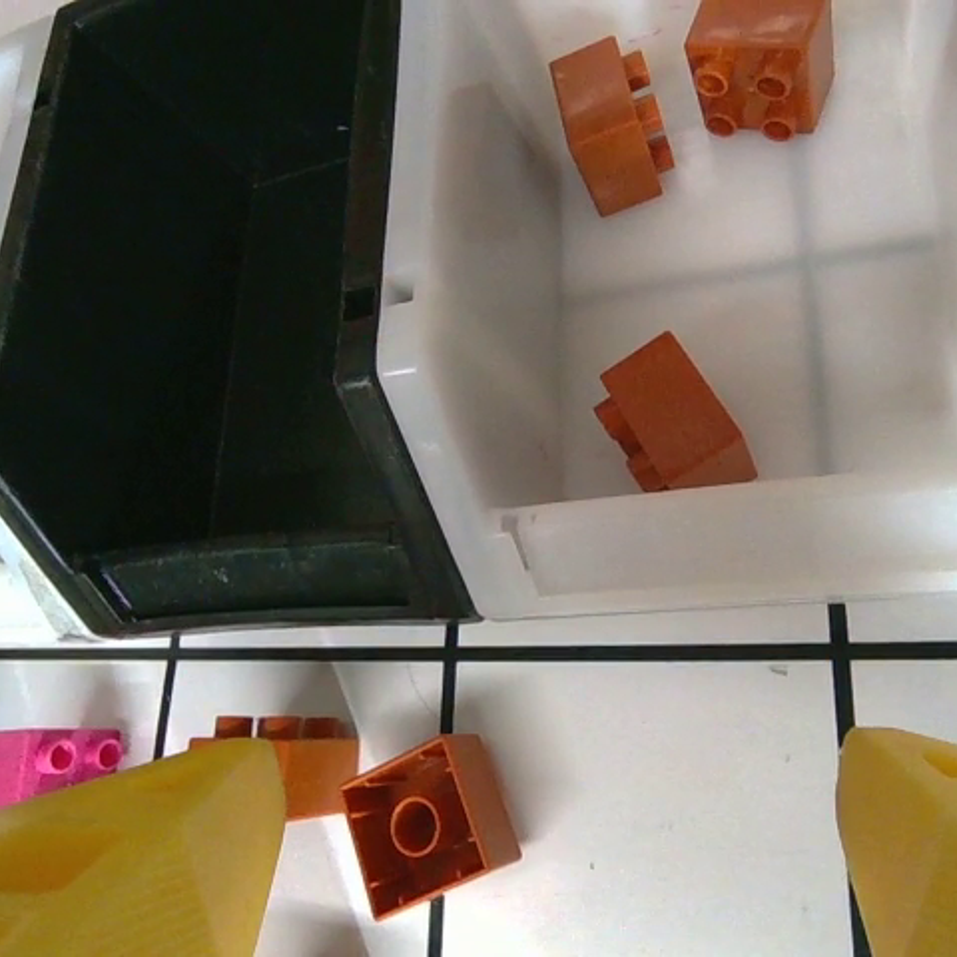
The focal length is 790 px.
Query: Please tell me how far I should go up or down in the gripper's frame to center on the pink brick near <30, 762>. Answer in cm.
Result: down 9.6
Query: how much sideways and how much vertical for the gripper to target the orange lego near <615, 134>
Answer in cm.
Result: right 1.7 / up 6.3
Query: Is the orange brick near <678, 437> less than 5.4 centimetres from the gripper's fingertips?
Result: no
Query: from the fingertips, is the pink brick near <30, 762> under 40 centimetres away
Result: yes
